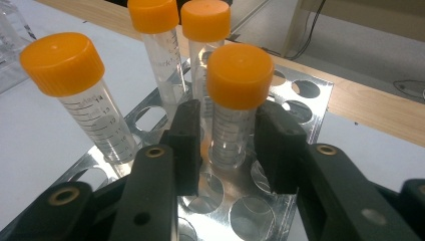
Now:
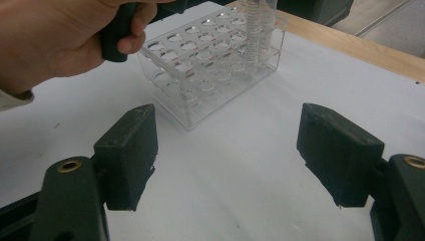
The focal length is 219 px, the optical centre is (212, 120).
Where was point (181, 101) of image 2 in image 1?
out of view
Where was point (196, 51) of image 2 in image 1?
out of view
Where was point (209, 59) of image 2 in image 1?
out of view
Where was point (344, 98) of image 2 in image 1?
[115, 87]
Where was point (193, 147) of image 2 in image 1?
out of view
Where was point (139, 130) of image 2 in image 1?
on the gripper
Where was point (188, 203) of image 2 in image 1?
out of view
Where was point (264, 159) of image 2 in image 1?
out of view
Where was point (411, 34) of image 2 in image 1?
[283, 18]
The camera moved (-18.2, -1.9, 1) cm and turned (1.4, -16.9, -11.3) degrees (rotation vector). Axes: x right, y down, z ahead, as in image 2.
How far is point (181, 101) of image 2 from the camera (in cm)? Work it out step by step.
Same point in image 1: out of view, so can't triangulate
Estimated depth ≈ 21.0 cm
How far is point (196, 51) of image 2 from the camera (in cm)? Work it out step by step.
Same point in image 1: out of view, so can't triangulate
Estimated depth ≈ 21.4 cm
